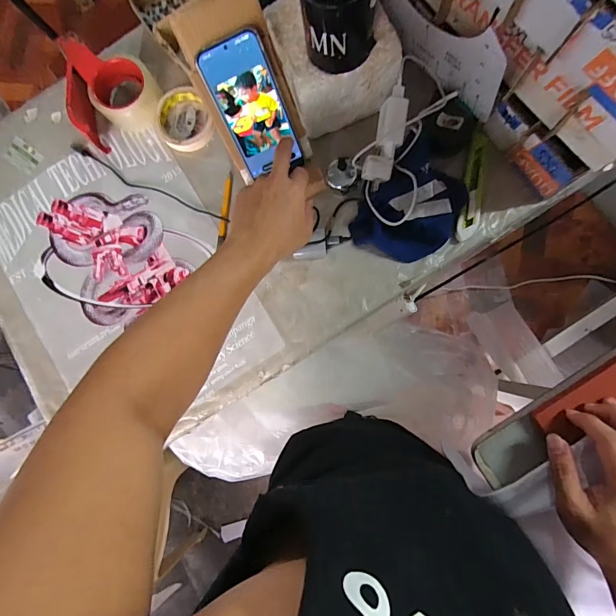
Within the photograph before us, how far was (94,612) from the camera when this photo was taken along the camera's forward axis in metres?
0.144

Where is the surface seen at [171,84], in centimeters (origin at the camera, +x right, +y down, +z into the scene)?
(-21.7, -35.6, 61.6)

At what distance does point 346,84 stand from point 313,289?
26.7 centimetres

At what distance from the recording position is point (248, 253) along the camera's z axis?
0.395 meters

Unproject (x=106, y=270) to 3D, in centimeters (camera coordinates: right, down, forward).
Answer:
(-31.4, -5.8, 60.2)

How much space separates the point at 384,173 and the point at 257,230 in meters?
0.217

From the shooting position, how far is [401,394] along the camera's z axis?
2.227 feet

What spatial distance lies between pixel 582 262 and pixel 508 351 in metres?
0.494

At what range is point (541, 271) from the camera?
128.7 centimetres

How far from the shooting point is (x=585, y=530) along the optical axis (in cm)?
33.6

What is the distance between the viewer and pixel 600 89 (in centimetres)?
37.6

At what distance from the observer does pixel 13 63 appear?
167.8 cm

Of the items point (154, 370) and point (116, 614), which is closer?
point (116, 614)

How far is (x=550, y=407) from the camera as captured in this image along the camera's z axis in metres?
0.390

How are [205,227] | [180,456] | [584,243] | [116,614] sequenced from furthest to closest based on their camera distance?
[584,243] > [180,456] > [205,227] > [116,614]

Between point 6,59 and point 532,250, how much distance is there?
7.323ft

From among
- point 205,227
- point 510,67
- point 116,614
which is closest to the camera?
point 116,614

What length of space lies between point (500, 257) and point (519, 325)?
1.191 ft

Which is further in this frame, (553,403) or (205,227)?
(205,227)

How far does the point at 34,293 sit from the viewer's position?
607 millimetres

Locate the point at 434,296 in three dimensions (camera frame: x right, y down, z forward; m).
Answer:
(0.419, -0.039, 1.285)

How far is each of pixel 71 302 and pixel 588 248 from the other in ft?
4.741

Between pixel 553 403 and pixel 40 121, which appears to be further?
pixel 40 121
